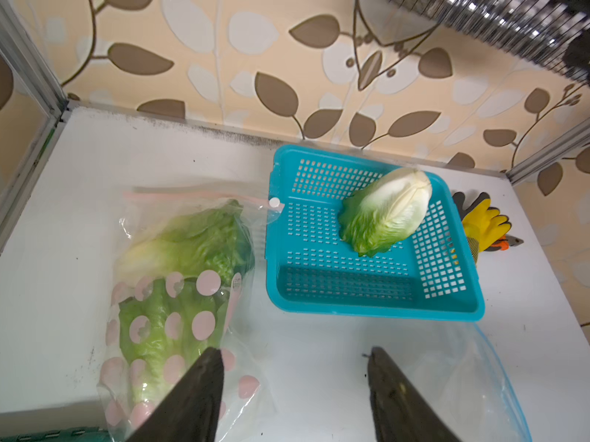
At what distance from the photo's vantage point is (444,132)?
0.61 m

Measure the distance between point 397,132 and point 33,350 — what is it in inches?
29.43

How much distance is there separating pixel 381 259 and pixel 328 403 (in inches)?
10.09

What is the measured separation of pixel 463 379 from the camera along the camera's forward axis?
1.433 feet

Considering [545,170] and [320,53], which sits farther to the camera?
[545,170]

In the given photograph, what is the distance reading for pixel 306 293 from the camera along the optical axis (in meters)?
0.43

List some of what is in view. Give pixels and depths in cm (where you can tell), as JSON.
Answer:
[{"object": "pink-dotted zipper bag", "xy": [172, 305], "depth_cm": 26.5}, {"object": "teal basket", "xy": [364, 305]}]

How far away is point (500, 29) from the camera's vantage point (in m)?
0.28

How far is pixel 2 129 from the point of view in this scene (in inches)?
15.97

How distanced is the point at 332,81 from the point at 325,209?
23.9cm

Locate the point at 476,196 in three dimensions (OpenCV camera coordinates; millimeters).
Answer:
(486, -62, 659)

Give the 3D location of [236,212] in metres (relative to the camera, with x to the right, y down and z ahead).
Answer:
(-0.077, -0.011, 0.329)

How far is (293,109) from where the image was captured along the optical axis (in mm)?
538

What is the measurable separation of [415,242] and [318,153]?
27.3 cm

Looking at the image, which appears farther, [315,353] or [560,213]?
[560,213]

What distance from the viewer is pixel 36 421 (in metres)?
0.29

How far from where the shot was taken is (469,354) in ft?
1.51

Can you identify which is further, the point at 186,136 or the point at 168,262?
the point at 186,136
